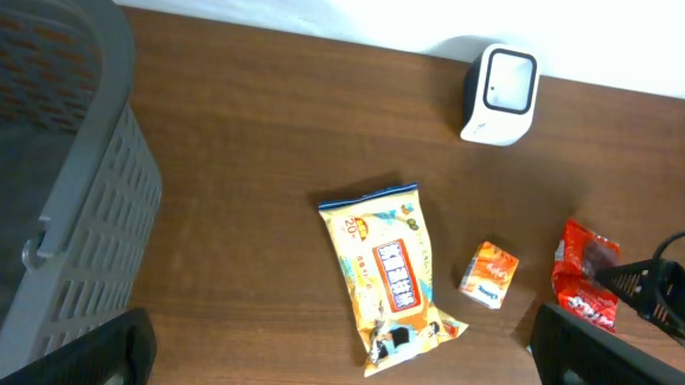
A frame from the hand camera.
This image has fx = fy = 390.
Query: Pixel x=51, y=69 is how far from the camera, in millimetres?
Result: Approximately 343 mm.
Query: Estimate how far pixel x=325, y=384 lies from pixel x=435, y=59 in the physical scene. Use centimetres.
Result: Approximately 50.4 cm.
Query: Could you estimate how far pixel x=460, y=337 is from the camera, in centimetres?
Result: Approximately 51.1 cm.
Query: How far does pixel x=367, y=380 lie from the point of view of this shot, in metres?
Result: Approximately 0.479 m.
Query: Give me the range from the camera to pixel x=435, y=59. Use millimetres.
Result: Approximately 619 mm.
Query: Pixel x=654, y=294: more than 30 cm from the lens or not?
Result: Yes.
